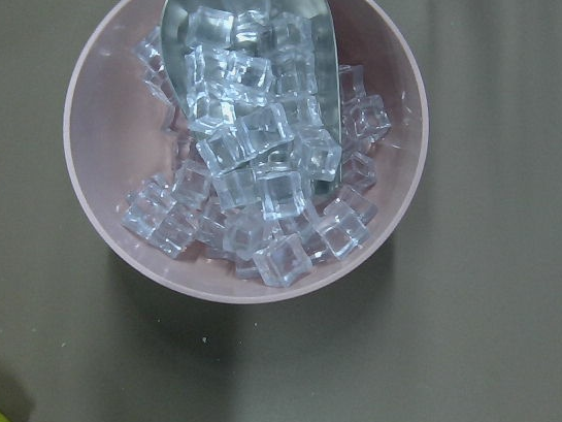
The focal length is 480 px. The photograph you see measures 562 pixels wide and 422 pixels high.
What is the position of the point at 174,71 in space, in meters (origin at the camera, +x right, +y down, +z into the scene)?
(-0.062, -0.081, 0.277)

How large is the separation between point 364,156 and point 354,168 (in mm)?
12

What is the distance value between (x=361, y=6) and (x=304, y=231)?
5.33 inches

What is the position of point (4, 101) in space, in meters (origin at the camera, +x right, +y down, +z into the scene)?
(-0.210, -0.083, 0.363)

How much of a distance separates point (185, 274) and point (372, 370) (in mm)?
153

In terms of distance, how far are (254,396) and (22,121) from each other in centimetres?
26.6

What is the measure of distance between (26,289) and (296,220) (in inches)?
8.28

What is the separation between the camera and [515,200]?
0.352 meters

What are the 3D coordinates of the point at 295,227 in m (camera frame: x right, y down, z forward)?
(0.008, 0.009, 0.272)

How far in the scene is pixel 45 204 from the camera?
0.352 m

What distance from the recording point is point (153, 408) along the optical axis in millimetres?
332

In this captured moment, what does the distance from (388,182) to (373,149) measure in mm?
31

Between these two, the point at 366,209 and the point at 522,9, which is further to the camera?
the point at 522,9

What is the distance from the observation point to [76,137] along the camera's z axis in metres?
0.267

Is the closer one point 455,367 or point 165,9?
point 165,9

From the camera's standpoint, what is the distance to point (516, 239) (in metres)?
0.348

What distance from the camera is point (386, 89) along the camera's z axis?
0.299m

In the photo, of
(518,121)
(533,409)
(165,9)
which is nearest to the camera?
(165,9)

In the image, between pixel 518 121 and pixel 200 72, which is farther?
pixel 518 121

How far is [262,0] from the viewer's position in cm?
27.6

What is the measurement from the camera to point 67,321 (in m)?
0.340

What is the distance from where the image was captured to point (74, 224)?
350mm

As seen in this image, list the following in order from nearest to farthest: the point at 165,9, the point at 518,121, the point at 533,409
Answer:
the point at 165,9
the point at 533,409
the point at 518,121
